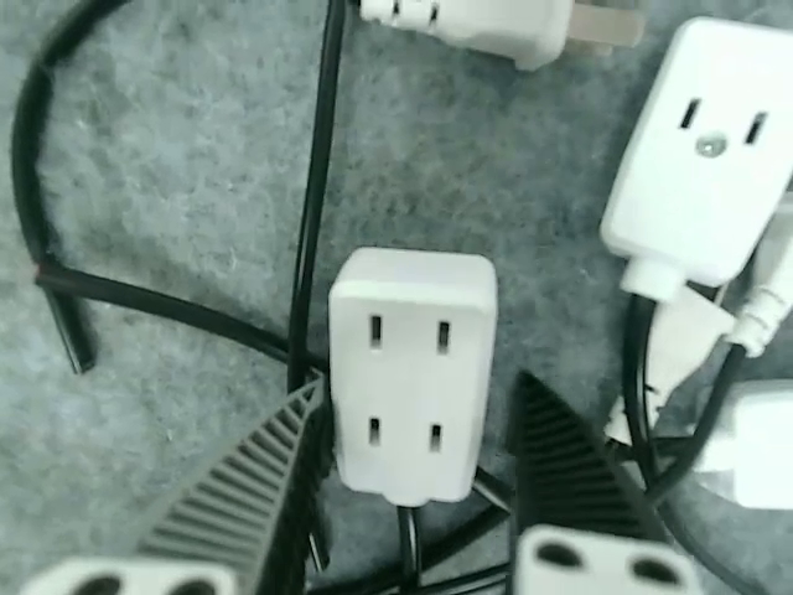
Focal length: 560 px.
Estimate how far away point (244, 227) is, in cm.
12.2
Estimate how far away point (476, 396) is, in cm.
10.7
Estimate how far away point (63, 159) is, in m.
0.11
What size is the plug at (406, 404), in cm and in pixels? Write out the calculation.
Actual size: about 5.5 cm
Opposite edges: (401, 504), (416, 251)
Size in pixels = sqrt((416 - 401)^2 + (504 - 251)^2) = 253 px
